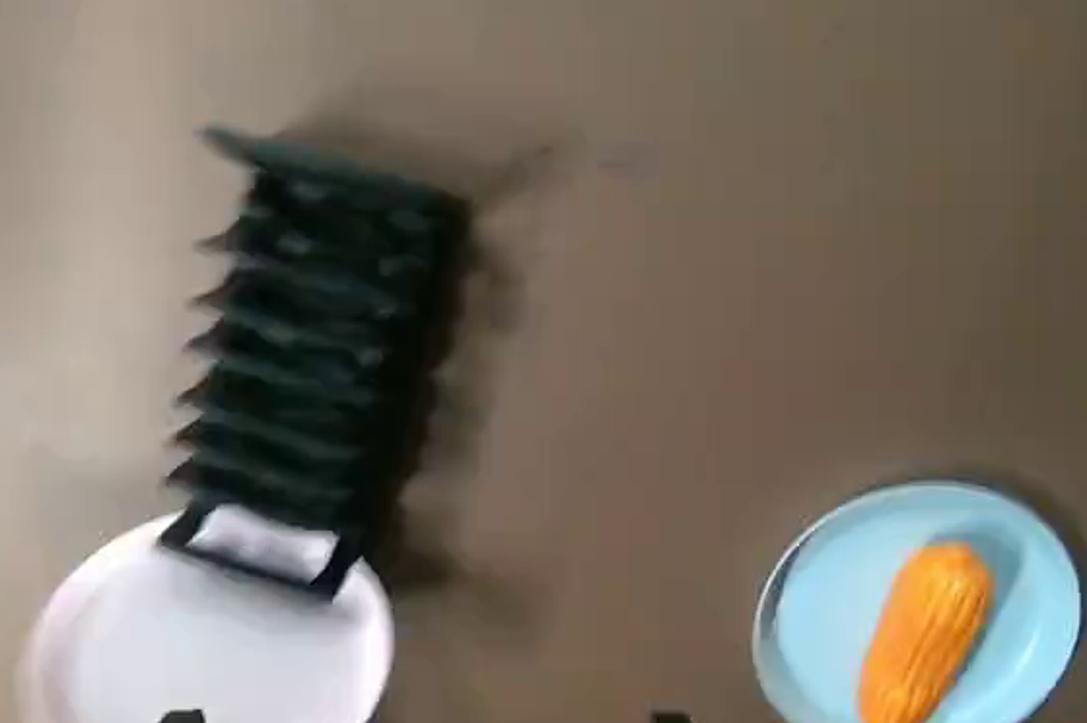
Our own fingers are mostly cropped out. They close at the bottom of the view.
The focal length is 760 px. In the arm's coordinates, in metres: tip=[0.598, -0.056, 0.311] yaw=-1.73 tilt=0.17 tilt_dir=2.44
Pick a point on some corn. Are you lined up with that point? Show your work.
Corn: pixel (932, 619)
Going straight down, the gripper lands at: (508, 412)
Offset right in the picture ~ 0.241 m
Offset up in the picture ~ -0.109 m
Picture right, in the arm's axes = (cos(yaw), sin(yaw)) = (cos(-1.73), sin(-1.73)) = (-0.159, -0.987)
Picture up, in the arm's axes = (-sin(yaw), cos(yaw)) = (0.987, -0.159)
Move = offset right * picture right + offset up * picture up = 0.241 * (-0.159, -0.987) + (-0.109) * (0.987, -0.159) = (-0.146, -0.221) m
Goal = tip + move = (0.598, -0.056) + (-0.146, -0.221) = (0.452, -0.277) m
Distance to move = sqrt((-0.146)**2 + (-0.221)**2) = 0.265 m
Lined up (within 0.02 m)? 0.265 >= 0.02, so no
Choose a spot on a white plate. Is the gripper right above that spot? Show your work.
White plate: pixel (150, 632)
Going straight down, the gripper lands at: (508, 412)
Offset right in the picture ~ -0.199 m
Offset up in the picture ~ -0.112 m
Picture right, in the arm's axes = (cos(yaw), sin(yaw)) = (cos(-1.73), sin(-1.73)) = (-0.159, -0.987)
Picture up, in the arm's axes = (-sin(yaw), cos(yaw)) = (0.987, -0.159)
Move = offset right * picture right + offset up * picture up = -0.199 * (-0.159, -0.987) + (-0.112) * (0.987, -0.159) = (-0.079, 0.214) m
Goal = tip + move = (0.598, -0.056) + (-0.079, 0.214) = (0.519, 0.158) m
Distance to move = sqrt((-0.079)**2 + 0.214**2) = 0.228 m
Lined up (within 0.02 m)? 0.228 >= 0.02, so no
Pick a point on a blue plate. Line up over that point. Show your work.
Blue plate: pixel (825, 593)
Going straight down, the gripper lands at: (508, 412)
Offset right in the picture ~ 0.196 m
Offset up in the picture ~ -0.112 m
Picture right, in the arm's axes = (cos(yaw), sin(yaw)) = (cos(-1.73), sin(-1.73)) = (-0.159, -0.987)
Picture up, in the arm's axes = (-sin(yaw), cos(yaw)) = (0.987, -0.159)
Move = offset right * picture right + offset up * picture up = 0.196 * (-0.159, -0.987) + (-0.112) * (0.987, -0.159) = (-0.142, -0.176) m
Goal = tip + move = (0.598, -0.056) + (-0.142, -0.176) = (0.456, -0.232) m
Distance to move = sqrt((-0.142)**2 + (-0.176)**2) = 0.226 m
Lined up to begin with (within 0.02 m)? 0.226 >= 0.02, so no
